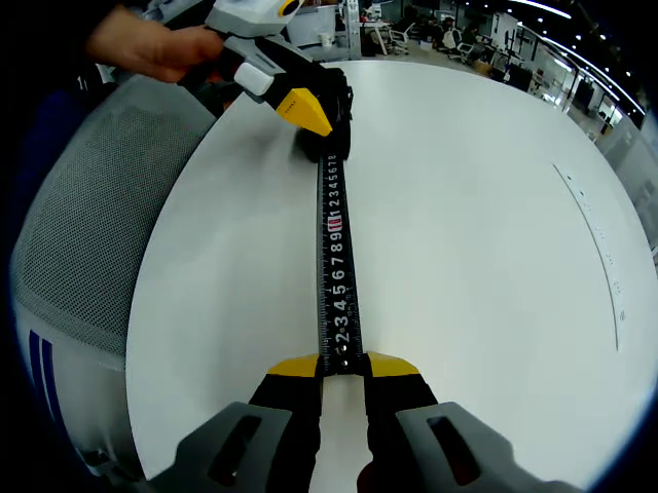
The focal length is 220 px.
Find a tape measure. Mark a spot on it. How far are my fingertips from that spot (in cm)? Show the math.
Where the fingertips would meet: at (343, 352), depth ~ 12.5 cm
Tape measure: at (341, 348), depth ~ 11.4 cm
Forward = object depth - fingertip depth = 11.4 - 12.5 = -1.1 cm
Right of the fingertips ~ -0.2 cm
Down from the fingertips ~ -0.8 cm
Total distance = sqrt(forward**2 + right**2 + down**2) = sqrt((-1.1)**2 + (-0.2)**2 + (-0.8)**2) = 1.4 cm
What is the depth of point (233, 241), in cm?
17.7
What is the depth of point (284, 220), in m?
0.181
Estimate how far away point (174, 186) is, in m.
0.232
